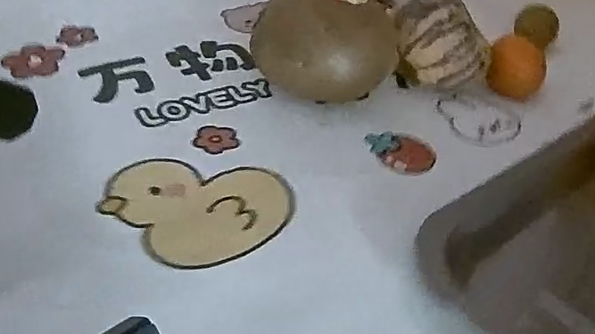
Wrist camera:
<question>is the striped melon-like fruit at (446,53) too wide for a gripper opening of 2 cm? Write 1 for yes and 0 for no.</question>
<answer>1</answer>
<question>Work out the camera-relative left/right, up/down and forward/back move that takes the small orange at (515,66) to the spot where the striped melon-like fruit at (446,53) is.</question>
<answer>3.8 cm to the left, 0.1 cm up, 2.6 cm back</answer>
